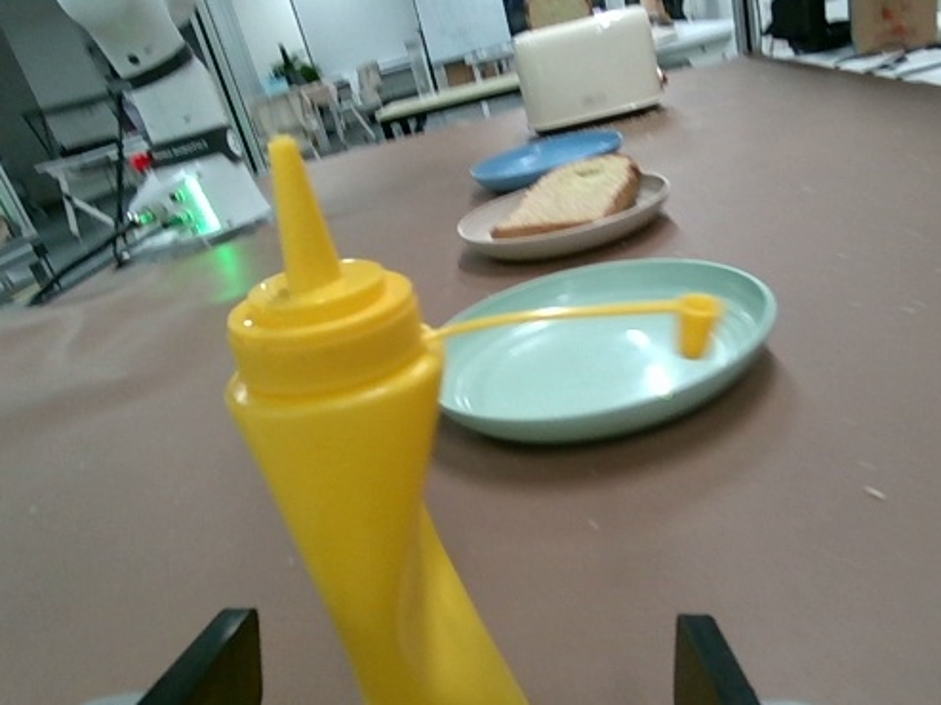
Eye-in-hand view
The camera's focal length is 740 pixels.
Gripper-to-yellow plastic squeeze bottle @ <334, 387> alignment offset, please.
[A] 1 inch left / 2 inches up [B] 1 inch right / 2 inches down [C] 1 inch left / 2 inches down [D] 1 inch right / 2 inches up
A
